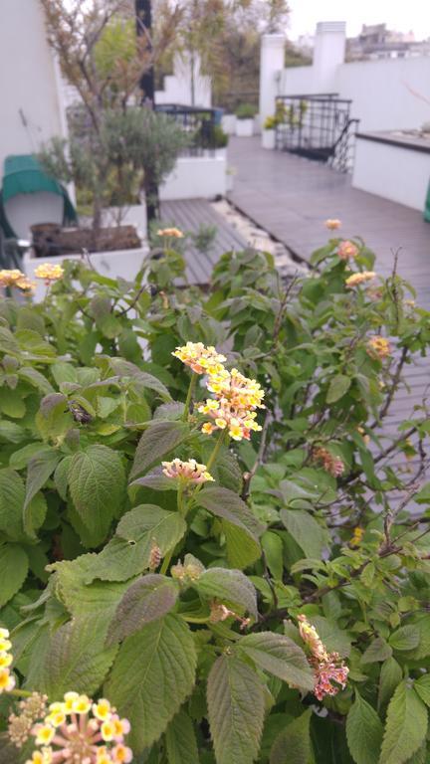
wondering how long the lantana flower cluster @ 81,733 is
4.3cm
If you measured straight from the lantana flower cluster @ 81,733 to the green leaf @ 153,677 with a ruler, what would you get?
3.9cm
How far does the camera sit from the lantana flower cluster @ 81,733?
35.1cm
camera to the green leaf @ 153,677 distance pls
36.8cm
